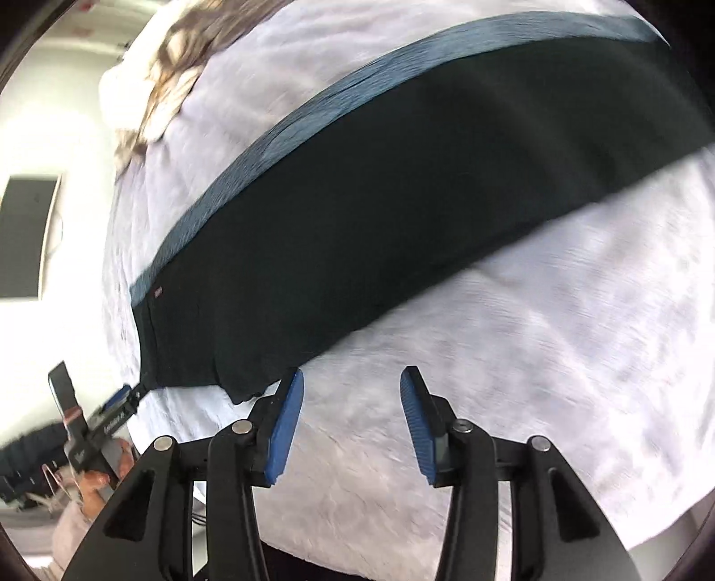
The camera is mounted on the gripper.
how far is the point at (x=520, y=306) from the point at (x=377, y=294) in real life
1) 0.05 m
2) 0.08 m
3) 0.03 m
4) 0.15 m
2
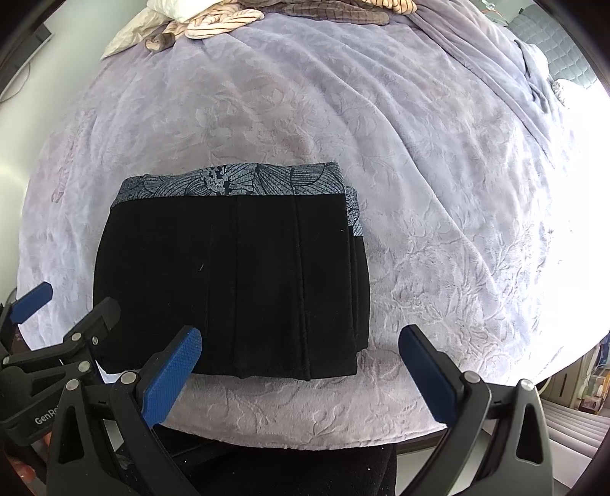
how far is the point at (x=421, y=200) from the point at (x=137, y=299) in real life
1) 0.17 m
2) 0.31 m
2
